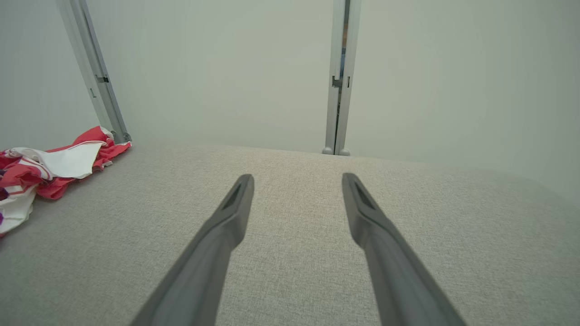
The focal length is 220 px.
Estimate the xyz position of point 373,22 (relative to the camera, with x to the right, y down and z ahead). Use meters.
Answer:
(0.251, -0.420, 0.660)

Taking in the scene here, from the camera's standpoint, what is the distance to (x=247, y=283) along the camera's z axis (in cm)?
23.1

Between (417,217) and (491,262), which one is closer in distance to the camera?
(491,262)

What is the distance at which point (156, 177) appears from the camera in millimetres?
413

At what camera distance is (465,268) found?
0.240m

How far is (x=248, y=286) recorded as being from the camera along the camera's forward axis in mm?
229

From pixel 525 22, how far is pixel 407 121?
0.393 meters

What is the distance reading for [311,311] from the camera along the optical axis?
8.17 inches

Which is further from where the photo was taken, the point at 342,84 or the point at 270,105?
the point at 270,105

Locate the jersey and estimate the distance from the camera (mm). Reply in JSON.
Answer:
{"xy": [50, 167], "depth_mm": 370}

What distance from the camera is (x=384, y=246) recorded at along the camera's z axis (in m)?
0.071

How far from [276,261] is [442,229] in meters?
0.222

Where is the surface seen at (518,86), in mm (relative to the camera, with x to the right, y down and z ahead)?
(678, -226, 631)

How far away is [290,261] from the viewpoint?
25.1 centimetres

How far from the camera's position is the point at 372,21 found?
660mm

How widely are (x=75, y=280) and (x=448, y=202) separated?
506 mm

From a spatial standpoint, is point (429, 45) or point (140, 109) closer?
point (429, 45)

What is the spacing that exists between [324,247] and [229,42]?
783mm
